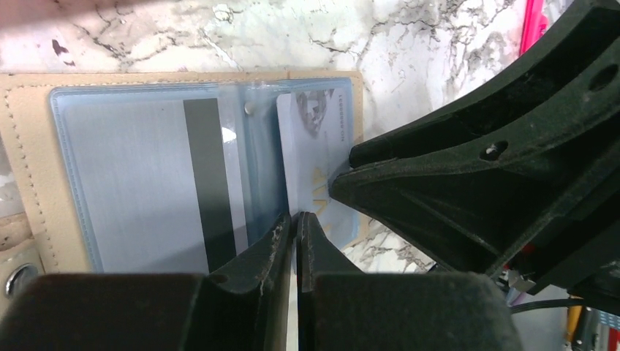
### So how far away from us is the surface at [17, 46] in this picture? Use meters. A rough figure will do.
~0.09 m

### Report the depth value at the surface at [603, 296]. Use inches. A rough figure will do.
~11 in

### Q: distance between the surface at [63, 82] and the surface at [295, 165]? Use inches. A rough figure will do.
~3 in

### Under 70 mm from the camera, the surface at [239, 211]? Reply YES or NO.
NO

